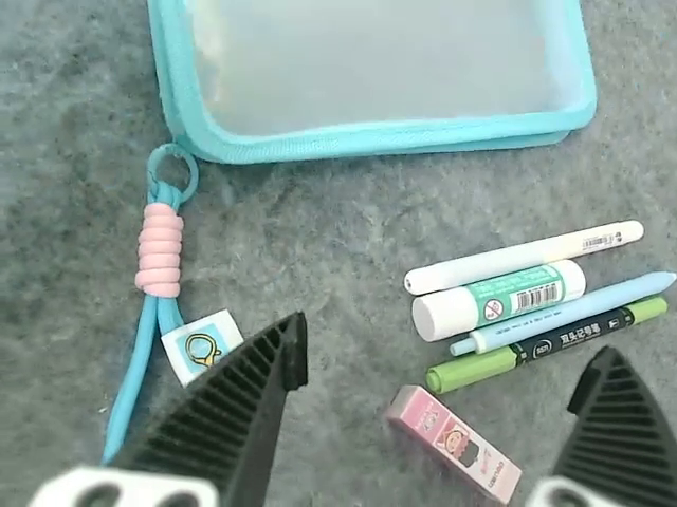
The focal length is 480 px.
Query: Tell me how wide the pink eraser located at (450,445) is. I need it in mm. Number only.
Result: 17
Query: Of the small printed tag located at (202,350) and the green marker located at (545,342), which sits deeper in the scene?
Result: green marker
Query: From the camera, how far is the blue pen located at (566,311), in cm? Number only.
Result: 22.5
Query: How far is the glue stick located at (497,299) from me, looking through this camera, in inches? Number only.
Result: 8.1
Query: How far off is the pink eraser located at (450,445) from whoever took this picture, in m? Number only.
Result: 0.190
